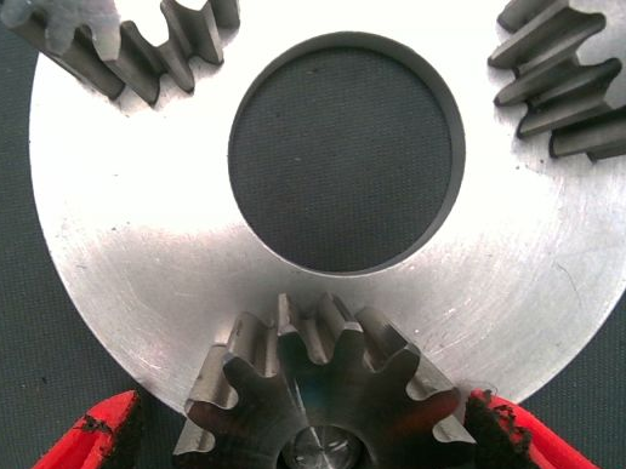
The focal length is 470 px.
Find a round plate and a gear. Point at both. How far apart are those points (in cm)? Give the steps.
Round plate: at (517, 278), depth ≈ 10.2 cm
Gear: at (318, 441), depth ≈ 8.5 cm
Offset across the image ≈ 5.5 cm
Depth offset = 10.2 - 8.5 = 1.7 cm
Straight-line distance = sqrt(offset across the image^2 + depth offset^2) = sqrt(5.5^2 + 1.7^2) = 5.8 cm
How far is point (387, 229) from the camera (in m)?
0.107
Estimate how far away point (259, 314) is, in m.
0.105
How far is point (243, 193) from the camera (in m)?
0.106
